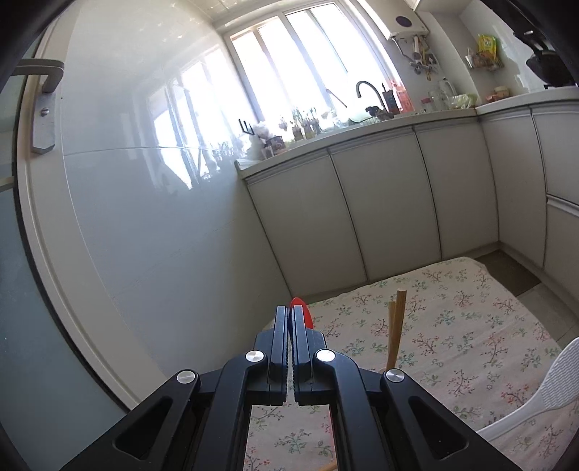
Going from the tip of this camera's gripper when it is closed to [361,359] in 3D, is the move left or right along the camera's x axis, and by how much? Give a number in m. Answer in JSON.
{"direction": "right", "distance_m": 0.134}

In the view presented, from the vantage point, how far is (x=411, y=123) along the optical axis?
731 mm

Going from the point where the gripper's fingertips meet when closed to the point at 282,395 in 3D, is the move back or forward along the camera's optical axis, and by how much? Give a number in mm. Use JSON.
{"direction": "back", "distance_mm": 64}

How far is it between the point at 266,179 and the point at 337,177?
0.32 meters

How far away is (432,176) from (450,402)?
91.1 cm

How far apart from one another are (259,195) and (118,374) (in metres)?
0.92

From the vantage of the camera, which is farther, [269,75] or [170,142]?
[269,75]

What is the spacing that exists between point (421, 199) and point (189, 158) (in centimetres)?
94.2

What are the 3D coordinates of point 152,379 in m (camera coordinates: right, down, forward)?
(-0.188, 0.170, 0.225)

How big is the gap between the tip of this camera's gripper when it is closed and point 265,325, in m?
0.74

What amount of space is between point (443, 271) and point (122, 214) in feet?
2.53

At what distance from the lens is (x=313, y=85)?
1300 mm

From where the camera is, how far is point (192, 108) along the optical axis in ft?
2.22

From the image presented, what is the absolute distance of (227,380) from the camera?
0.06 m

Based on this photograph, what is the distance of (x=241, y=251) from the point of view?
820 mm

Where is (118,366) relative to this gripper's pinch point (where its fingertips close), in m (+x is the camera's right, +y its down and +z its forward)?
(-0.208, 0.101, 0.054)

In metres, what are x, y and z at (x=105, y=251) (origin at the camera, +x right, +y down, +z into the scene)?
(-0.349, -0.005, 0.314)

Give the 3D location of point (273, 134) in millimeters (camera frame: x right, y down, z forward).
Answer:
(-125, -836, 1397)

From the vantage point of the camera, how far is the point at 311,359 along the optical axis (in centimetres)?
8.1

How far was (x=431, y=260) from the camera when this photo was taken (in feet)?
3.11

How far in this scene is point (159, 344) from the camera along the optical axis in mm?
381

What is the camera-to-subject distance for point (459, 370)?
247mm

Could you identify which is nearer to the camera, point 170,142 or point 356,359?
point 356,359

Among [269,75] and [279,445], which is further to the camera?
[269,75]

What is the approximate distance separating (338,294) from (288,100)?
1.40m

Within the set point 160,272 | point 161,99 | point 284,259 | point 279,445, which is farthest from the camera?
point 284,259

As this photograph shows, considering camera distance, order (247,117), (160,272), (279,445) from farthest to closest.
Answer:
(247,117)
(160,272)
(279,445)
